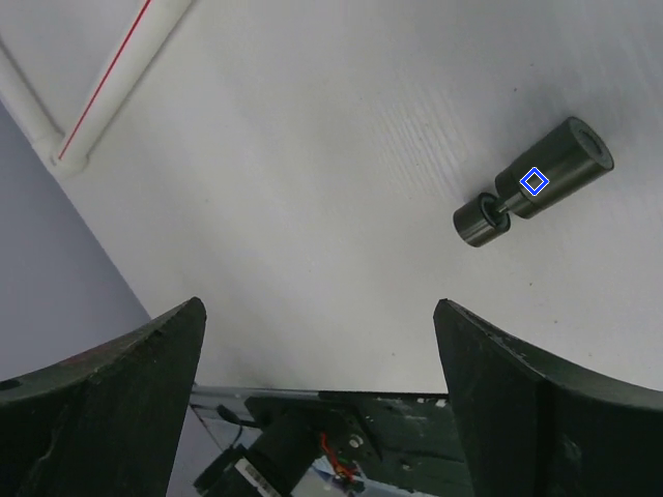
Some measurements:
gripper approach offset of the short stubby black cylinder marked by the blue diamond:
2.1 inches
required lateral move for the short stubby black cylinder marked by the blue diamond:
right
